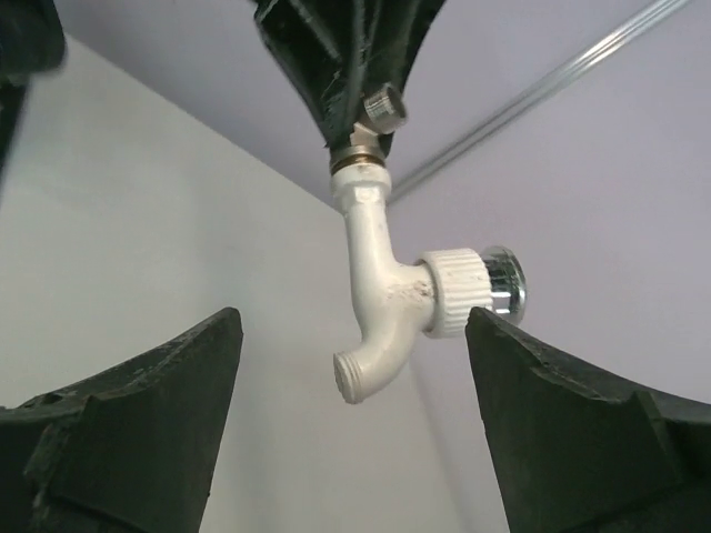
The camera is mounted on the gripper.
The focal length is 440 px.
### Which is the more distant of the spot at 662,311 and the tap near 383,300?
The spot at 662,311 lies farther out.

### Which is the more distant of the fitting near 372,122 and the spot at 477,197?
The spot at 477,197 lies farther out.

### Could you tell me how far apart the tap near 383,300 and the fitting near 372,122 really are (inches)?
roughly 3 inches

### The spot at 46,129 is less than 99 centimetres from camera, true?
Yes

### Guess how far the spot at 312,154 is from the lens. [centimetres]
92 centimetres from the camera.

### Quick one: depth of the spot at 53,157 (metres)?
Somewhere near 0.45 metres.

